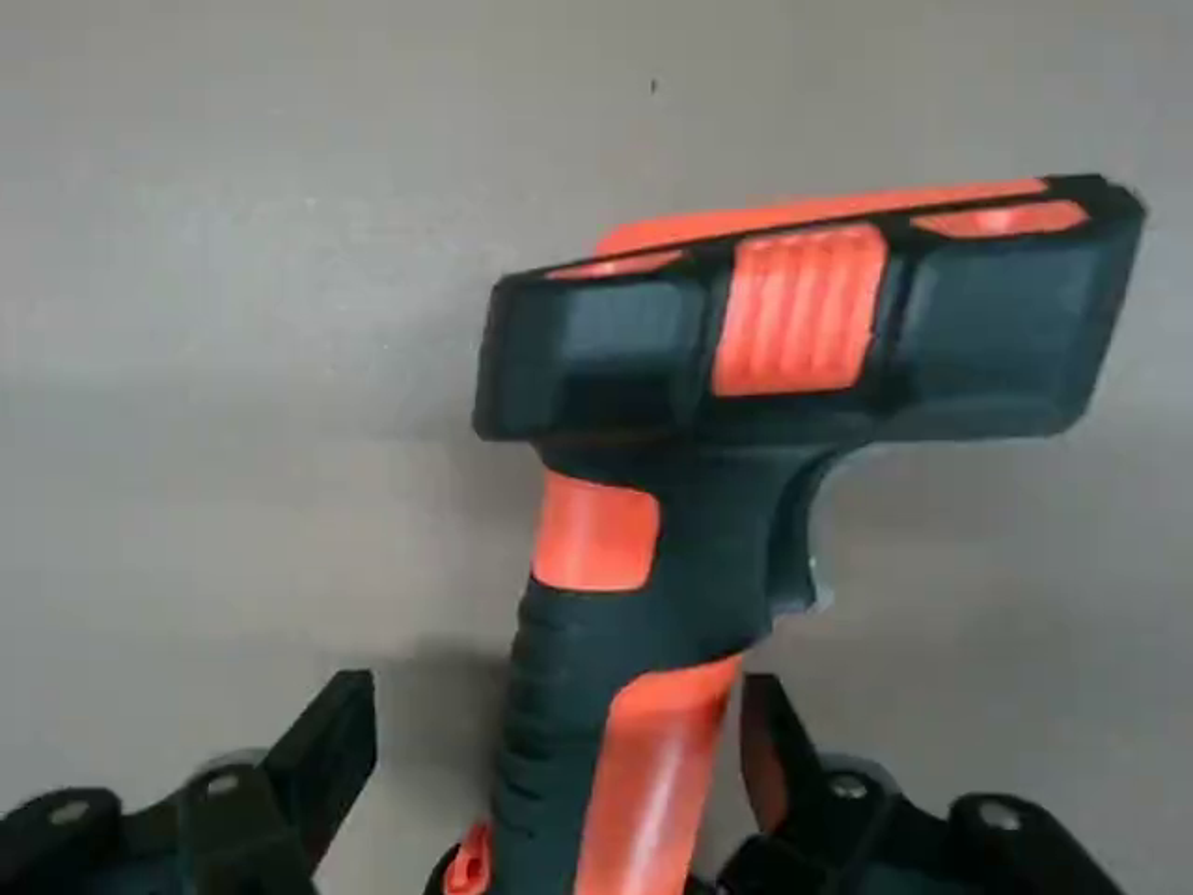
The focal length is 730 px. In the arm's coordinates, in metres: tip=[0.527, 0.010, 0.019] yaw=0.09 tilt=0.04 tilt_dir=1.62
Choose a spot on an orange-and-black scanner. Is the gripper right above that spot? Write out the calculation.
Orange-and-black scanner: pixel (690, 373)
Going straight down, the gripper lands at: (561, 692)
Gap right in the picture ≈ 0.022 m
Gap up in the picture ≈ 0.067 m
Picture right, in the arm's axes = (cos(yaw), sin(yaw)) = (cos(0.09), sin(0.09)) = (0.996, 0.090)
Picture up, in the arm's axes = (-sin(yaw), cos(yaw)) = (-0.090, 0.996)
Move = gap right · picture right + gap up · picture up = 0.022 · (0.996, 0.090) + 0.067 · (-0.090, 0.996) = (0.016, 0.069) m
New position = tip + move = (0.527, 0.010) + (0.016, 0.069) = (0.543, 0.079) m
Distance to move = √(0.016² + 0.069²) = 0.071 m
Lined up (within 0.02 m)? 0.071 ≥ 0.02, so no
